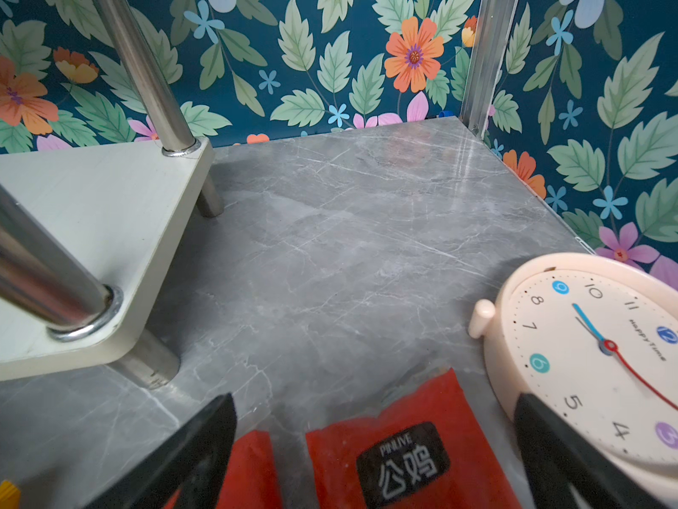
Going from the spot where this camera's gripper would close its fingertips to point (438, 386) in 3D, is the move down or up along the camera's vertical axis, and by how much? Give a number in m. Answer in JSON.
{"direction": "down", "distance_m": 0.020}

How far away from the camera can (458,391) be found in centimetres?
14.9

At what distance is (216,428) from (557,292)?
0.632ft

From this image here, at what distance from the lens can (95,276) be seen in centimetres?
17.3

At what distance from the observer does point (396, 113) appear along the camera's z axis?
44.1cm

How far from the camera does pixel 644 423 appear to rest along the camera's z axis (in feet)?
0.39

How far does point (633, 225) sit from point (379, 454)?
12.31 inches

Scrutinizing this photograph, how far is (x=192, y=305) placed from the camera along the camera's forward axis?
237 millimetres

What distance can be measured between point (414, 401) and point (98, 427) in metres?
0.18

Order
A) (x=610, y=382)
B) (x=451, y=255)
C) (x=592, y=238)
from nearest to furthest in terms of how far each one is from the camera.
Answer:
(x=610, y=382) < (x=451, y=255) < (x=592, y=238)

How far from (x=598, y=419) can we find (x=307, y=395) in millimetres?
153

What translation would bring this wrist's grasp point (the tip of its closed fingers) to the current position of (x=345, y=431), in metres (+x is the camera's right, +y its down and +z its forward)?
(-0.007, 0.035, 0.050)

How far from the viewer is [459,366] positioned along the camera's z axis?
0.590ft

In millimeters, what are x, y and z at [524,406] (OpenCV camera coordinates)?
(54, 41, 77)

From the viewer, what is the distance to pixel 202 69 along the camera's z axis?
380 millimetres

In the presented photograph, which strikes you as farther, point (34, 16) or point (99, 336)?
point (34, 16)

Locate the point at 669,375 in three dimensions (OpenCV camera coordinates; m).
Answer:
(0.171, 0.059, 0.129)

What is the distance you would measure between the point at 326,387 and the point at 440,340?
0.08 m

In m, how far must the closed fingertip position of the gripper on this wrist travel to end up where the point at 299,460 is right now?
0.09

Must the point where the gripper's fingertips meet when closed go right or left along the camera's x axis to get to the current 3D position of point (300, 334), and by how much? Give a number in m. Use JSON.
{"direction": "left", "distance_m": 0.036}

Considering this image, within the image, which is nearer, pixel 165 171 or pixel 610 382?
pixel 610 382

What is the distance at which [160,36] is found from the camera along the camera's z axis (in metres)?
0.35

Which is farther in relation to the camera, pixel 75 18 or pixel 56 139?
pixel 56 139

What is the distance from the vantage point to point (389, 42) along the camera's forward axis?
0.38 m

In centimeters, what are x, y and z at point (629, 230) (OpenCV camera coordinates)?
(28.9, -2.2, 24.9)

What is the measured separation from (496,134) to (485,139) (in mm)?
31

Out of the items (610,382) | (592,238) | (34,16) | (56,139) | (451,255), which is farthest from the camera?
(56,139)
